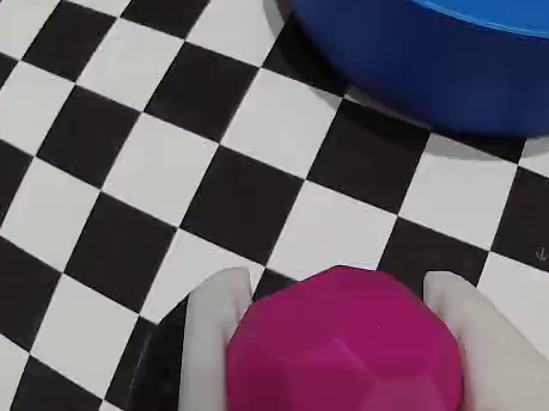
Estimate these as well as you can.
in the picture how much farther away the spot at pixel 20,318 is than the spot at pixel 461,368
Around 1.8 inches deeper.
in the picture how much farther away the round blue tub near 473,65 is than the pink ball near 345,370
Around 1.3 inches deeper.
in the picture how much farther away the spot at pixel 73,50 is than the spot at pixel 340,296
Around 2.6 inches deeper.
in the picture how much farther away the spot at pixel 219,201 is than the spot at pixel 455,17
Around 1.4 inches deeper.
